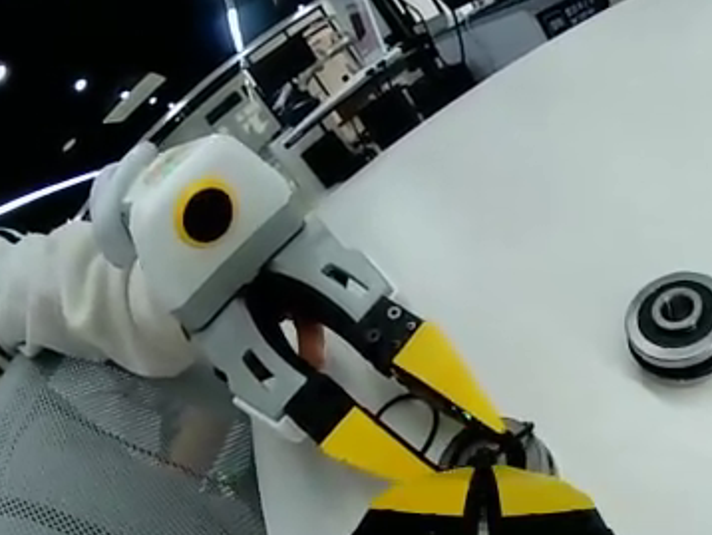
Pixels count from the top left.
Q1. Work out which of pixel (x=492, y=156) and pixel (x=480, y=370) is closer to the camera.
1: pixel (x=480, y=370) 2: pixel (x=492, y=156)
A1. 1

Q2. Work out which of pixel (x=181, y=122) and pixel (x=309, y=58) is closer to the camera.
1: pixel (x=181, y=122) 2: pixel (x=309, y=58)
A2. 2

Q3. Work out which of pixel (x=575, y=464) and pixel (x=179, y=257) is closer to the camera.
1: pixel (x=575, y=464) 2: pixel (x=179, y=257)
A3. 1

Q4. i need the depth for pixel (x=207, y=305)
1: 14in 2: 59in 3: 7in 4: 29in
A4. 3

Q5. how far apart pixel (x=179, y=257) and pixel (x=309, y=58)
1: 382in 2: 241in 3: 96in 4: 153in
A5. 4

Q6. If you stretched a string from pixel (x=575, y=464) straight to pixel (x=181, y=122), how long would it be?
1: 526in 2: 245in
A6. 2

